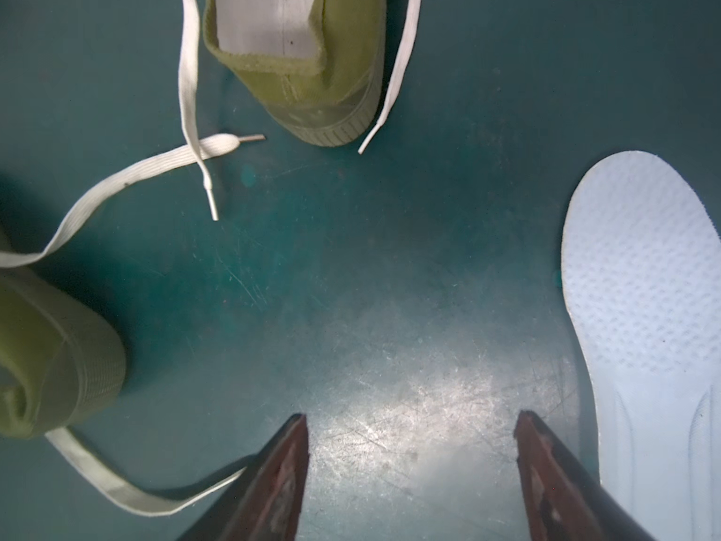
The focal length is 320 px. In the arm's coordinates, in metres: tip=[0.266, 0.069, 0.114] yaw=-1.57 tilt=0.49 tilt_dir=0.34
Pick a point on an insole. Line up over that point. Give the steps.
Insole: pixel (649, 289)
Where the gripper would land: (433, 341)
Error right in the picture ≈ 0.121 m
Error up in the picture ≈ 0.033 m
Picture right, in the arm's axes = (cos(yaw), sin(yaw)) = (cos(-1.57), sin(-1.57)) = (0.001, -1.000)
Picture up, in the arm's axes = (-sin(yaw), cos(yaw)) = (1.000, 0.001)
Move = error right · picture right + error up · picture up = 0.121 · (0.001, -1.000) + 0.033 · (1.000, 0.001) = (0.033, -0.121) m
Target = tip + move = (0.266, 0.069) + (0.033, -0.121) = (0.299, -0.052) m
Length of the move = √(0.033² + (-0.121)²) = 0.125 m
Lined up before moving (within 0.02 m)? 0.125 ≥ 0.02, so no
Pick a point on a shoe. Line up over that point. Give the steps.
Shoe: pixel (37, 360)
Where the gripper would land: (433, 341)
Error right in the picture ≈ -0.223 m
Error up in the picture ≈ -0.006 m
Picture right, in the arm's axes = (cos(yaw), sin(yaw)) = (cos(-1.57), sin(-1.57)) = (0.001, -1.000)
Picture up, in the arm's axes = (-sin(yaw), cos(yaw)) = (1.000, 0.001)
Move = error right · picture right + error up · picture up = -0.223 · (0.001, -1.000) + (-0.006) · (1.000, 0.001) = (-0.006, 0.223) m
Target = tip + move = (0.266, 0.069) + (-0.006, 0.223) = (0.260, 0.292) m
Length of the move = √((-0.006)² + 0.223²) = 0.223 m
Lined up before moving (within 0.02 m)? 0.223 ≥ 0.02, so no
